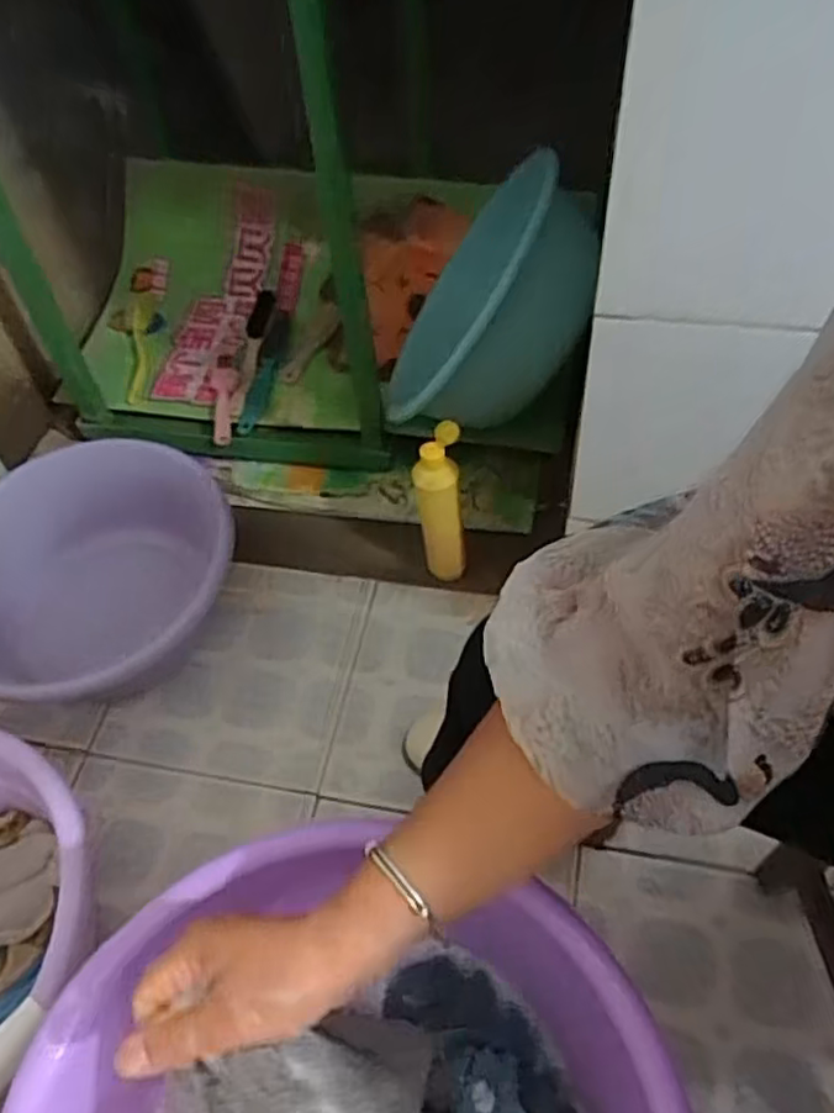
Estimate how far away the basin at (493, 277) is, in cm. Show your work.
Edge pixels: (557, 155), (390, 425)
Physical size ≈ 40.7 cm
Size in the image = √((557 - 390)² + (425 - 155)²) = 317 px
Focal length ≈ 810 px
Distance = focal length × physical size / size in the image = 810 × 40.7 / 317 = 104.0 cm
